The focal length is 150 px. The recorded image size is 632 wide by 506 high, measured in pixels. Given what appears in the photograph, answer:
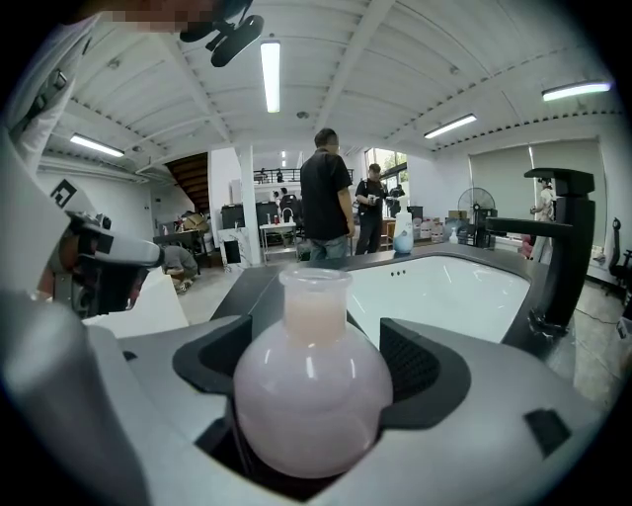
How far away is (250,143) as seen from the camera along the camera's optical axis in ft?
8.665

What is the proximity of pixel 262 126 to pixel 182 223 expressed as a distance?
8.912 feet

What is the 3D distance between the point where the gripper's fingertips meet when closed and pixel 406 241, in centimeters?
41.8

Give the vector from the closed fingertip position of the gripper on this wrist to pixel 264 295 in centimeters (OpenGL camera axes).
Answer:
(-7.9, -2.8, -13.0)

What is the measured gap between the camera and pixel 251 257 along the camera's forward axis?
309.8 cm

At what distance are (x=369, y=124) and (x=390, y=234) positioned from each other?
2.462 metres

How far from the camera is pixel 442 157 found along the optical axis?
3016 mm

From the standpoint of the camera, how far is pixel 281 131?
2.677 m

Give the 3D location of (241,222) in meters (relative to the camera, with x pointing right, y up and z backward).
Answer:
(-1.655, 0.561, -3.115)

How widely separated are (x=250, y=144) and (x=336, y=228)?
9.873 feet

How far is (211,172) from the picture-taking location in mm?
2788

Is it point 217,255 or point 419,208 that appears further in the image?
point 419,208

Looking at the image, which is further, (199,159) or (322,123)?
(199,159)

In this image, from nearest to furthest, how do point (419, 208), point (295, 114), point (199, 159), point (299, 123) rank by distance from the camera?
point (295, 114) < point (299, 123) < point (199, 159) < point (419, 208)

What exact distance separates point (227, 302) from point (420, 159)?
574.1 centimetres

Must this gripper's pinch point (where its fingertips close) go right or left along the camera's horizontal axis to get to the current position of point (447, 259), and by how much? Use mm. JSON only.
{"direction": "right", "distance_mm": 428}

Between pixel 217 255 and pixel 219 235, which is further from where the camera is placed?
pixel 217 255

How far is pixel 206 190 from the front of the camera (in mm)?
3799

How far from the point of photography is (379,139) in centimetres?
304.4

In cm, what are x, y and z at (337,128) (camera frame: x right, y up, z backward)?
(48.9, 264.8, -277.9)

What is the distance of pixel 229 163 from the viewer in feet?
12.388

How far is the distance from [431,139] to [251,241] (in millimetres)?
5074

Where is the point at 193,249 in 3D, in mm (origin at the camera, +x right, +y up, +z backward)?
(-2461, -34, -2505)

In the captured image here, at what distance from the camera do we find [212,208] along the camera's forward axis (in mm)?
2951

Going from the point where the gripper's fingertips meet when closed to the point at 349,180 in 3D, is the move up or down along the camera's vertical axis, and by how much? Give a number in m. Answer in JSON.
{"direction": "up", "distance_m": 0.527}

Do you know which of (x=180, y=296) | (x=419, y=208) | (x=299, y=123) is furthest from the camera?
(x=419, y=208)

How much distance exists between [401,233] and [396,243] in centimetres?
3.4
